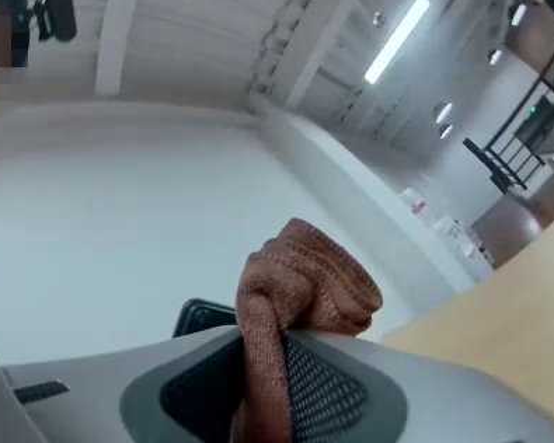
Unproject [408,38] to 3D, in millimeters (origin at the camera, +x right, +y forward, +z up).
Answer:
(2039, 2296, 2777)

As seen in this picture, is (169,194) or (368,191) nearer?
(169,194)

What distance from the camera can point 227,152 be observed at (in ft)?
4.660

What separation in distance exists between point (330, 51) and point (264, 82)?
38.35 inches

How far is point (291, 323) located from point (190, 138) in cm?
150.0

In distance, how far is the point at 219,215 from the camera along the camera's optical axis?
1.005m

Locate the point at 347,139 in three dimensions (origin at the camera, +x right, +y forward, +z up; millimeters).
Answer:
(1211, 3395, 1406)

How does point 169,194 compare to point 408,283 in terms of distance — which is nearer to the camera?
point 169,194

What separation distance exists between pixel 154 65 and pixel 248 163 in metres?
1.087

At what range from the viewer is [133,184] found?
864 mm

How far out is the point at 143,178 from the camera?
3.003ft

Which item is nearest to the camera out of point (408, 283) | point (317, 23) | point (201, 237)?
point (201, 237)

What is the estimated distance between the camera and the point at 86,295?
502 millimetres

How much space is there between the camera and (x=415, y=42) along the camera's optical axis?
2.448m

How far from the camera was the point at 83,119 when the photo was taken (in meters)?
0.909

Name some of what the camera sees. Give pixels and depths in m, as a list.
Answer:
- cloth [303,279]: 0.103 m

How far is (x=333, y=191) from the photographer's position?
1.544 m

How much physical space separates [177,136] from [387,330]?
5.625ft
